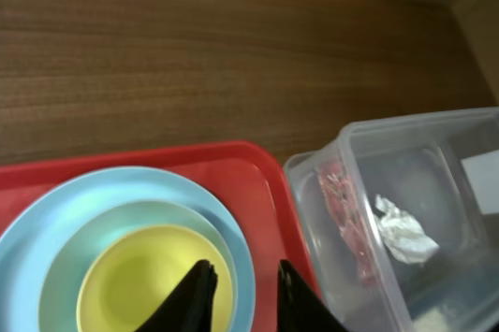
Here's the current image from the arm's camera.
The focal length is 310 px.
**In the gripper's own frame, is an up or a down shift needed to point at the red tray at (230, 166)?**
To aim directly at the red tray at (230, 166), the end effector must shift, in its own frame, down.

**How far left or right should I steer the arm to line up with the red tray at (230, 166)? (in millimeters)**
My estimate is 16 mm left.

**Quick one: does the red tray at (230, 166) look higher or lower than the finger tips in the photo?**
In the photo, the red tray at (230, 166) appears higher than the finger tips.

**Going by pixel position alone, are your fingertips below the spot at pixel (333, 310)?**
No.

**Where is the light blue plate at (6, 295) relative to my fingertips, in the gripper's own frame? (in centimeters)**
Move the gripper 15.1 cm left, 8.3 cm down and 6.3 cm forward.

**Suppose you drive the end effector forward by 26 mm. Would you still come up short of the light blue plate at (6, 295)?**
Yes

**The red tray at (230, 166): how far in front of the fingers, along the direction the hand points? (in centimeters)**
19.4 cm ahead.

